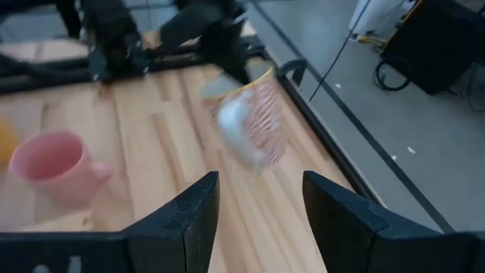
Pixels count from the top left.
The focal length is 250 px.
[request] An arrow drawn on the photo from the pink mug at (51, 164) to the patterned mug at (243, 107) points which way horizontally, right or left?
A) right
B) left
[reply] A
[request] A horizontal scan of the image sees the patterned mug at (243, 107) before the pink mug at (51, 164). At which edge, right or left, does the scan finish?
A) right
B) left
[reply] B
[request] If this photo were converted to a disparity image with closer points shown lighter, which would be darker, the patterned mug at (243, 107) or the pink mug at (51, 164)?
A) the pink mug
B) the patterned mug
[reply] A
